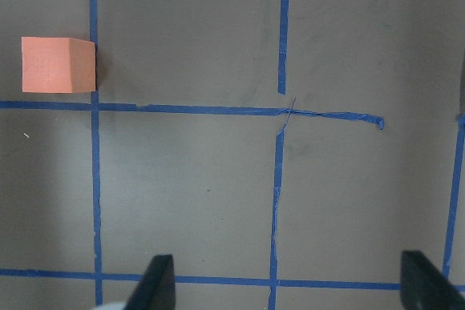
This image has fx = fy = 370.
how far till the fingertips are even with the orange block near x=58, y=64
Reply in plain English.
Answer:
The fingertips would come level with the orange block near x=58, y=64 after a forward move of 0.274m.
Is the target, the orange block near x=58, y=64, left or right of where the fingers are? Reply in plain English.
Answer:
The side of the gripper that the orange block near x=58, y=64 is on is the left.
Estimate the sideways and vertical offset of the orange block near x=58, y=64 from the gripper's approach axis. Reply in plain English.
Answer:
The in-plane displacement from the gripper axis to the orange block near x=58, y=64 amounts to 0.242m to the left and 0.102m up.
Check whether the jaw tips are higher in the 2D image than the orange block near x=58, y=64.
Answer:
No.
